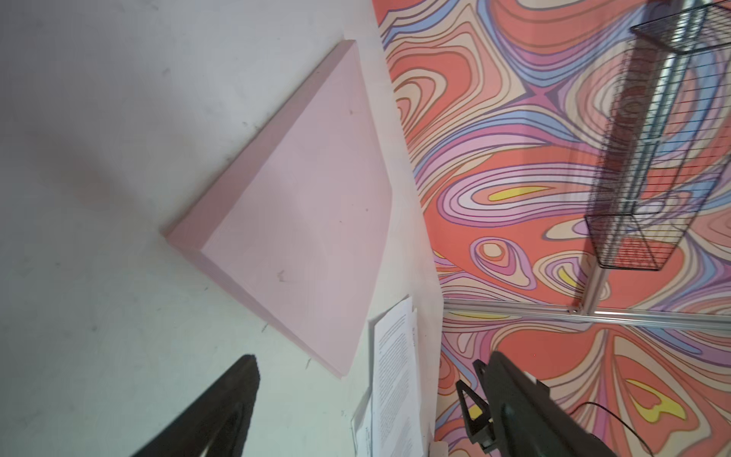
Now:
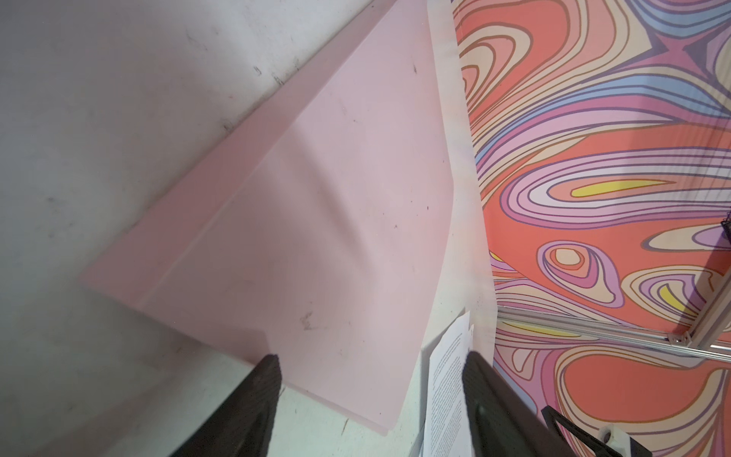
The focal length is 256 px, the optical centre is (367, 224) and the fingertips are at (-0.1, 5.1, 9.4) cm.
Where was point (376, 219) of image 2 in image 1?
[328, 216]
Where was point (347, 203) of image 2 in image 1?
[306, 204]
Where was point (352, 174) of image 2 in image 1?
[309, 186]
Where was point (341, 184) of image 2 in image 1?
[302, 192]
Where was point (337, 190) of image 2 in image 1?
[300, 196]
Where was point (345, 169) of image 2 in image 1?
[304, 183]
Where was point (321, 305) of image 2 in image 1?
[293, 268]
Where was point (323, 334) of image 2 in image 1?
[294, 287]
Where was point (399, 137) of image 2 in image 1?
[343, 160]
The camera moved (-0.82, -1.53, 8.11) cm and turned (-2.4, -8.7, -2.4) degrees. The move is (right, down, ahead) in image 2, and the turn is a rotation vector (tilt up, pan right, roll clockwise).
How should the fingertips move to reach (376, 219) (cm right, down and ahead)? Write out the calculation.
Match in image 1: (328, 216)
Lens distortion: small, but non-square pixels can throw off triangulation
Depth: about 16.9 cm
Right of the camera = (x - centre x) * depth / focal length = (376 - 367) * 16.9 / 256 = 0.6 cm
Down from the camera = (y - centre y) * depth / focal length = (219 - 224) * 16.9 / 256 = -0.3 cm
From the fingertips = (right, down, depth) - fingertips = (0.6, -0.3, 16.9) - (-0.1, 5.1, 9.4) = (0.7, -5.4, 7.5) cm
Would closing now pinch that exact spot? no
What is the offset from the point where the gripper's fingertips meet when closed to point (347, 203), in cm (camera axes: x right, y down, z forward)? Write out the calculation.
Match in image 1: (306, 204)
Lens distortion: small, but non-square pixels can throw off triangulation
Depth: about 13.8 cm
Right of the camera = (x - centre x) * depth / focal length = (347 - 367) * 13.8 / 256 = -1.1 cm
Down from the camera = (y - centre y) * depth / focal length = (203 - 224) * 13.8 / 256 = -1.1 cm
From the fingertips = (right, down, depth) - fingertips = (-1.1, -1.1, 13.8) - (-0.1, 5.1, 9.4) = (-1.0, -6.2, 4.4) cm
Would closing now pinch that exact spot? no
